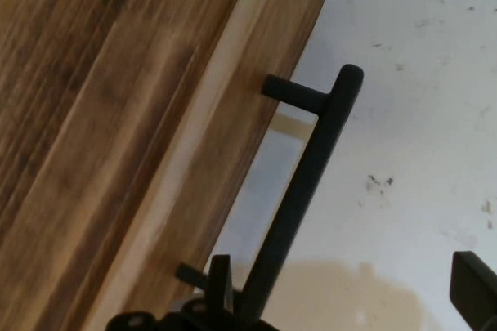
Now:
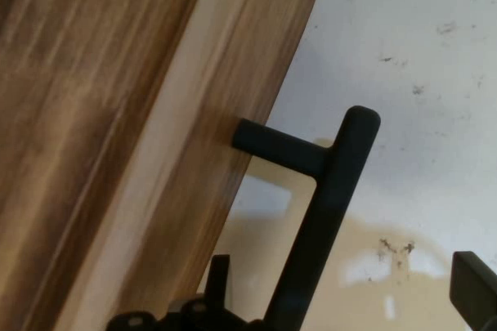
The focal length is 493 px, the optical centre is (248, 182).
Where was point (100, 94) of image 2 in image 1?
[185, 37]
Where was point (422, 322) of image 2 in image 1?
[397, 235]
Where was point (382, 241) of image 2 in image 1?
[369, 176]
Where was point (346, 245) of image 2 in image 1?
[342, 180]
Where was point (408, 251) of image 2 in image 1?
[389, 183]
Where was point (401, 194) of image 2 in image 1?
[385, 143]
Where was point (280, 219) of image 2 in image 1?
[294, 162]
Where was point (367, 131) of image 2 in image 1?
[354, 82]
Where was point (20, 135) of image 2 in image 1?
[137, 61]
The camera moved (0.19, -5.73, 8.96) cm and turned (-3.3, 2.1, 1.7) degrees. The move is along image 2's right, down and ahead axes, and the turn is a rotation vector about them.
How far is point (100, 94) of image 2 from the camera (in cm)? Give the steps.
Match in image 1: (185, 37)
Lens distortion: small
Corrected for the turn = (185, 37) rotated by (3.3, -2.1, -1.7) degrees = (160, 7)
Disparity in y = 7 - 94 = -87 px
Pixels from centre = 7 - 182 = -175 px
Depth = (focal length * move down - pixels from centre * move ahead) / disparity = (493 * (-5.73) - (-175) * 8.96) / (-87) = (-2824.89 - (-1568)) / (-87) = -1256.89 / (-87) = 14.4 cm
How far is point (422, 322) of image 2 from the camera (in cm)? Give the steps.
Match in image 1: (397, 235)
Lens distortion: small
Corrected for the turn = (397, 235) rotated by (3.3, -2.1, -1.7) degrees = (378, 202)
Disparity in y = 202 - 322 = -120 px
Pixels from centre = 202 - 182 = 20 px
Depth = (focal length * move down - pixels from centre * move ahead) / disparity = (493 * (-5.73) - 20 * 8.96) / (-120) = (-2824.89 - 179.2) / (-120) = -3004.09 / (-120) = 25.0 cm
